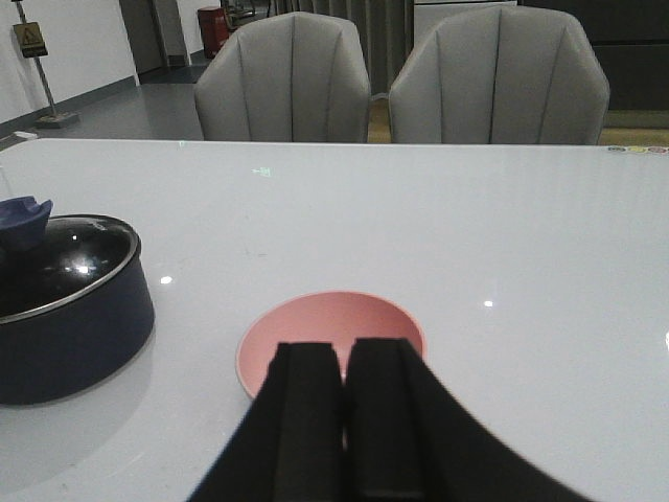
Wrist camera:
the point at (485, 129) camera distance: 1258 mm
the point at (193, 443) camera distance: 377 mm
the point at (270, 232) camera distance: 657 mm
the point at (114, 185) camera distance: 839 mm
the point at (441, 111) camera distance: 1245 mm
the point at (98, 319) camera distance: 412 mm
